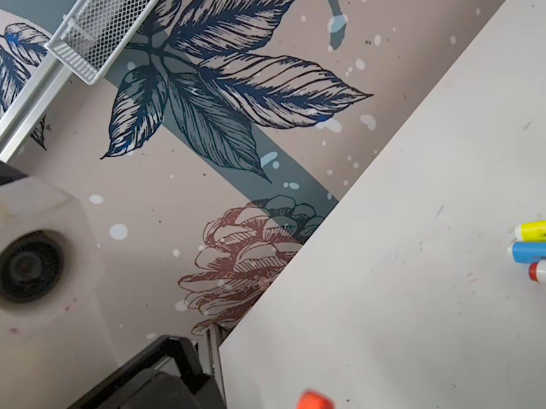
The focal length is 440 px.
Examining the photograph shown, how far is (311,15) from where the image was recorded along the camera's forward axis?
60.3 centimetres

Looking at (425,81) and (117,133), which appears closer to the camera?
(117,133)

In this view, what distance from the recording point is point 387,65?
0.639 m

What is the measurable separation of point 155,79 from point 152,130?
61 millimetres

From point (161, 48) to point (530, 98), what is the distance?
0.432 meters

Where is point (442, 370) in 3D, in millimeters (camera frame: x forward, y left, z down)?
(315, -131, 120)

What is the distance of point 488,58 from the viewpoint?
1.720 ft

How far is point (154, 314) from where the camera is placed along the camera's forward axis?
26.68 inches

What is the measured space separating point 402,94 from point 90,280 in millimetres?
604

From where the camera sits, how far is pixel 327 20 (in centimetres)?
60.9

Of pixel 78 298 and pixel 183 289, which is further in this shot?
pixel 183 289

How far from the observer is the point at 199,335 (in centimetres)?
70.2

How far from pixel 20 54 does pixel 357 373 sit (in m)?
0.516

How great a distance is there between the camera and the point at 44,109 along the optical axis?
1.797ft

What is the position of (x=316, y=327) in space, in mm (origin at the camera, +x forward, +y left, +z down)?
(477, -50, 130)

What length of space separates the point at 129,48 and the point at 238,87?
139mm

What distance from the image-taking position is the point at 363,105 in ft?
2.129

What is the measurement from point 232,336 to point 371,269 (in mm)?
254

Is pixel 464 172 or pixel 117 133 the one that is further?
pixel 117 133

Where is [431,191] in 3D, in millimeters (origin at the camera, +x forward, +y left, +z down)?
(459, -171, -12)

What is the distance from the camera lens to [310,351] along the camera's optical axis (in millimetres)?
459

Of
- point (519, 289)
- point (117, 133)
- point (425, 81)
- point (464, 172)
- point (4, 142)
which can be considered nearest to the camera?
point (519, 289)

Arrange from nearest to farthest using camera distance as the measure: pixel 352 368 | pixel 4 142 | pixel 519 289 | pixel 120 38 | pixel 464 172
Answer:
pixel 519 289, pixel 352 368, pixel 464 172, pixel 120 38, pixel 4 142
